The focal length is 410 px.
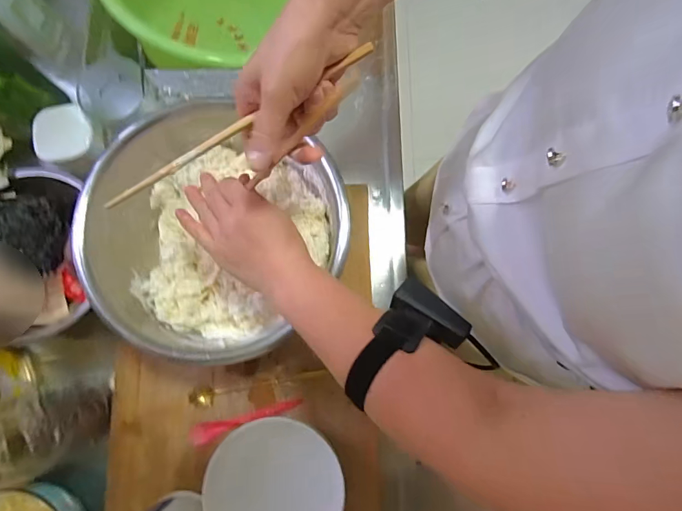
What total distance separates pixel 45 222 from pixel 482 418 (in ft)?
1.76

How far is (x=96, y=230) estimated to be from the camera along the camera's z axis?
0.46 metres

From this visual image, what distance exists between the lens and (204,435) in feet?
1.61

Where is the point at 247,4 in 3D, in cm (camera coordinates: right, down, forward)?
(-19.1, -51.1, 82.5)

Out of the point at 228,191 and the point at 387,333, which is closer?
the point at 387,333

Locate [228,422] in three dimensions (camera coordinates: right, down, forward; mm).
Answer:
(-139, 206, 499)

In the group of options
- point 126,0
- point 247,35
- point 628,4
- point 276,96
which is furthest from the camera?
point 247,35

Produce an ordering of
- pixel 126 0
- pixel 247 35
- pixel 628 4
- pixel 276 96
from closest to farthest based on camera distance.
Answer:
pixel 628 4 < pixel 276 96 < pixel 126 0 < pixel 247 35

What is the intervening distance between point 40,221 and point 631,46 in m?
0.59

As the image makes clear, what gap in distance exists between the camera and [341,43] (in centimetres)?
28.9

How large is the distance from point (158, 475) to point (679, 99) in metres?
0.58

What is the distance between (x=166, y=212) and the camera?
1.724ft

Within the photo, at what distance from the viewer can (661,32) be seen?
18.5 cm

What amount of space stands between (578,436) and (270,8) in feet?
3.02

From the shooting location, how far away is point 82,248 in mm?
438

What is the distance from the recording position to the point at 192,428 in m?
0.50

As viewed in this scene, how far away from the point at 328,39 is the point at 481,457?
0.944 feet

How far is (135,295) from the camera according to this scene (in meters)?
0.47

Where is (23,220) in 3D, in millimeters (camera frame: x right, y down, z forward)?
(-378, -42, 483)

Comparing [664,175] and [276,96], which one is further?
[276,96]

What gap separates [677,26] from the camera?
0.18 metres

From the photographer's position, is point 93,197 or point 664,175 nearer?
point 664,175

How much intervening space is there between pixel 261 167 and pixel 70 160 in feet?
1.02
